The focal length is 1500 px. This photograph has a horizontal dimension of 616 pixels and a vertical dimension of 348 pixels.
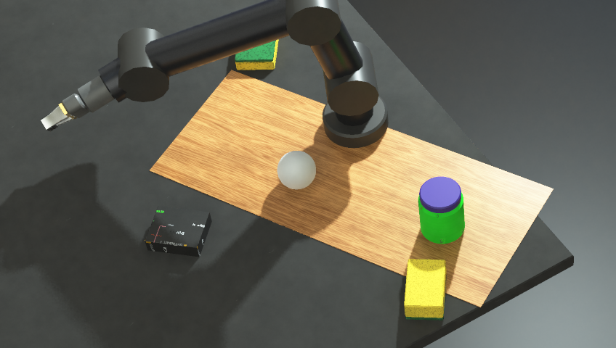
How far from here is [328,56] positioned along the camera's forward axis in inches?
97.53

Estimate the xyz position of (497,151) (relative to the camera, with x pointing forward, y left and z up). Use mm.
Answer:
(3521, -444, 54)

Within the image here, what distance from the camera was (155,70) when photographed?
2536mm

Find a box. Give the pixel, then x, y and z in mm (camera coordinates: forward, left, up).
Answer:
[178,231], at (2520, 218, -97)

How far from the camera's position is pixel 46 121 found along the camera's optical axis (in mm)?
2571

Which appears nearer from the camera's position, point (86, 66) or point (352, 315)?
point (352, 315)

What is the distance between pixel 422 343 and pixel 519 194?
32.7 centimetres

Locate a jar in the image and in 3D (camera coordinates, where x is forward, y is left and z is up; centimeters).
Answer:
(441, 210), at (240.3, -21.3, -5.9)

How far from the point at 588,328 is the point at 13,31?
4.402 ft

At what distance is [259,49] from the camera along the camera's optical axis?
2.772 meters

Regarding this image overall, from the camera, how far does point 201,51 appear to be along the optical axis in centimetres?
250.0

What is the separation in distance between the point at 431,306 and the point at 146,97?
0.625 metres

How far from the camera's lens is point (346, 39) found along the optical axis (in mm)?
2478

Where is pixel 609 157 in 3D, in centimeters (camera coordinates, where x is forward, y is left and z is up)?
(347.0, -69.6, 3.8)

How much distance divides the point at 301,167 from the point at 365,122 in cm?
15.7

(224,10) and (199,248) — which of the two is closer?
(199,248)

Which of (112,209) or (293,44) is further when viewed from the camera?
(293,44)

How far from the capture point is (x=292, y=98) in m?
2.720

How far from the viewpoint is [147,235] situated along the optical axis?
252.3 cm
